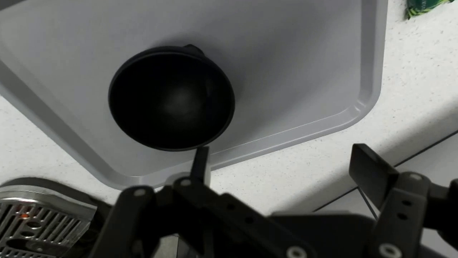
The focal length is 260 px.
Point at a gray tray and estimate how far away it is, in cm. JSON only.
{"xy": [296, 67], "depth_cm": 32.1}
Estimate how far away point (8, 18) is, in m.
0.25
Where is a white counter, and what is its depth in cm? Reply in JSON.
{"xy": [411, 78], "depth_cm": 35.7}
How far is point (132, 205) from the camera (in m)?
0.10
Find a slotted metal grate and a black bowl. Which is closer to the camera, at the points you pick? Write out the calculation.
Slotted metal grate: at (58, 229), depth ≈ 41.1 cm
Black bowl: at (171, 100), depth ≈ 27.9 cm
Comparison: 27.9 < 41.1
Closer to the camera: black bowl
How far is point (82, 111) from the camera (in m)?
0.32
